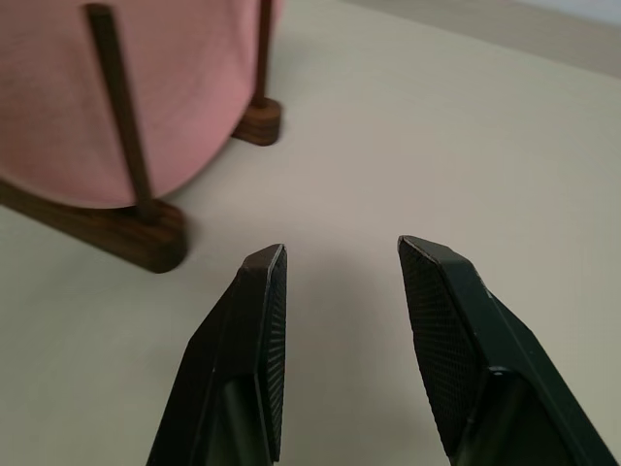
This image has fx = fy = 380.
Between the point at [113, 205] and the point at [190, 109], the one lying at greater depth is the point at [190, 109].
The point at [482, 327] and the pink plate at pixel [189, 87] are 17.0 centimeters apart.
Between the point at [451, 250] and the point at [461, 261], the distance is 0.7 centimeters.
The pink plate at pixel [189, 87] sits 18.3 centimeters from the camera.
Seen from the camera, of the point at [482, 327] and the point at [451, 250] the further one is the point at [451, 250].
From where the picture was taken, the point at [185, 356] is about 6.4 centimeters away.
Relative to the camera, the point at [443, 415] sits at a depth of 7.1 centimeters.
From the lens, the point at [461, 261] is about 7.6 centimeters away.
